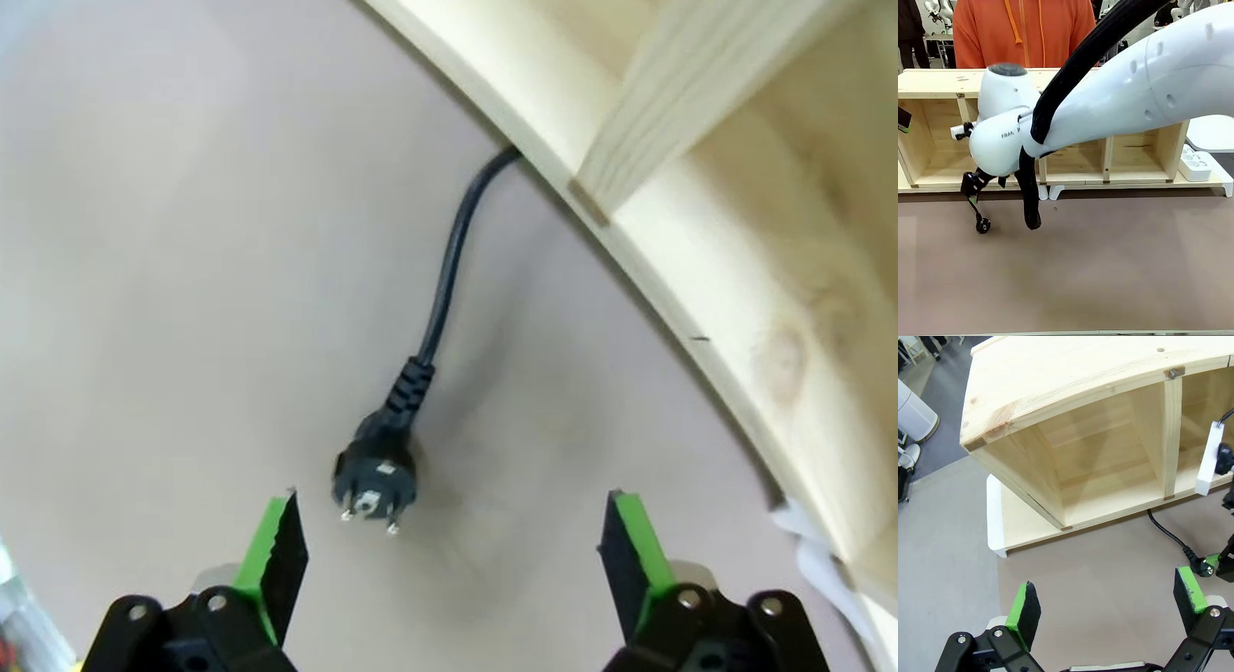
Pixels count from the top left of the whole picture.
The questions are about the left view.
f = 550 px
[request] farther from camera: the surface at [391, 297] or the surface at [802, 272]?
[reply] the surface at [391, 297]
[request] How long would a straight line from the surface at [515, 306] to the surface at [251, 239] be? No need to be exact.
[reply] roughly 129 mm
[request] depth of the surface at [515, 306]
No need to be exact.
[reply] roughly 243 mm
[request] Compute the depth of the surface at [608, 432] in camera coordinates. No need to be exact.
[reply] roughly 238 mm
[request] From the camera, how far is the surface at [251, 239]? No need to be exact.
[reply] roughly 253 mm
[request] Estimate how far from the lens the surface at [186, 397] is. No need to be exact.
[reply] roughly 254 mm
[request] From the camera's point of view, is the surface at [411, 269] more than 400 mm away? Answer yes or no.
[reply] no
